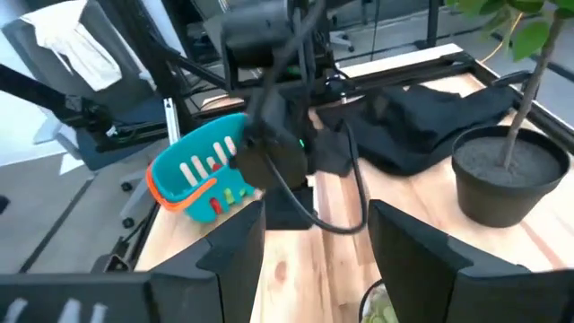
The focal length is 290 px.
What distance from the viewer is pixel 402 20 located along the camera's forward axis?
3.47 m

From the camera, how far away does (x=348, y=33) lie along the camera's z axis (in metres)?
3.53

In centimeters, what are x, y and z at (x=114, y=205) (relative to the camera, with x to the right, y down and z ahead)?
(-125.8, 30.4, 203.5)

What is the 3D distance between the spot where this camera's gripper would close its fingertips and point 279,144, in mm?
119

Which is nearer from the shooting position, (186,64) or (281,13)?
(281,13)

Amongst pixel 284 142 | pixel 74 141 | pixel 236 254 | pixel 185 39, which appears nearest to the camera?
pixel 236 254

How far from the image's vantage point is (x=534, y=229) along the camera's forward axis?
380mm

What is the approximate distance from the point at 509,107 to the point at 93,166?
1761 millimetres

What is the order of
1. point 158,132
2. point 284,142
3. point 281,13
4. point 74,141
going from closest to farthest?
1. point 284,142
2. point 281,13
3. point 158,132
4. point 74,141

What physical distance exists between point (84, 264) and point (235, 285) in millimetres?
2076

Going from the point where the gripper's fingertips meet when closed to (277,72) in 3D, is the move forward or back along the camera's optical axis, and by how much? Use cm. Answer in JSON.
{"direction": "forward", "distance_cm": 13.9}

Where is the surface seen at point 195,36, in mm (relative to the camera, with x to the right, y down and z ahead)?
(-1238, -1594, 3668)

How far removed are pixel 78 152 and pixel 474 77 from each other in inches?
75.34

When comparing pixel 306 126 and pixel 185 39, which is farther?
pixel 185 39

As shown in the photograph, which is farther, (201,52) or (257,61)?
(201,52)

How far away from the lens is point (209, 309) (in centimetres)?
5.5

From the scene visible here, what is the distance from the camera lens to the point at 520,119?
0.32 metres

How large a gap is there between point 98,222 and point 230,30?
2149 millimetres

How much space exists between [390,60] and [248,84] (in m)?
0.69

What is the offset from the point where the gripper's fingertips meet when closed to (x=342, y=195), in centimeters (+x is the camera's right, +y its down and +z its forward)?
(7.5, 3.8, 39.1)

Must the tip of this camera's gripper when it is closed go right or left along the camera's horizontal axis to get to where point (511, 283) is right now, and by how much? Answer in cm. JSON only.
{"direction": "right", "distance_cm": 2.3}

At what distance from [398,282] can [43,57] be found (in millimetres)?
2047

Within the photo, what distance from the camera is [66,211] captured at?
6.855 ft

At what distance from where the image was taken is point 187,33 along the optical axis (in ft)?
12.10

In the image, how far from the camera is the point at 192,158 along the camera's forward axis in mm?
582

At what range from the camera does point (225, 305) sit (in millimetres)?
63

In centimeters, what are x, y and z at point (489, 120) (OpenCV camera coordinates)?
(36.5, -7.7, 53.5)
